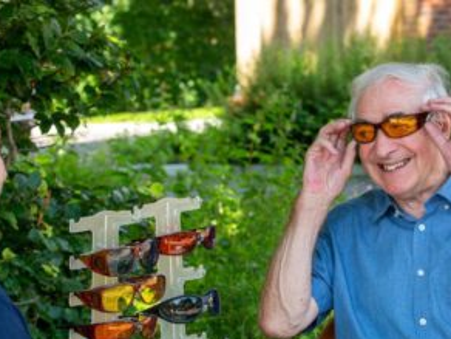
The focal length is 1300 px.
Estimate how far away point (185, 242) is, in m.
2.961
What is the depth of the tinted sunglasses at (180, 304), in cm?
292.8
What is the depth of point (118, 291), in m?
2.809
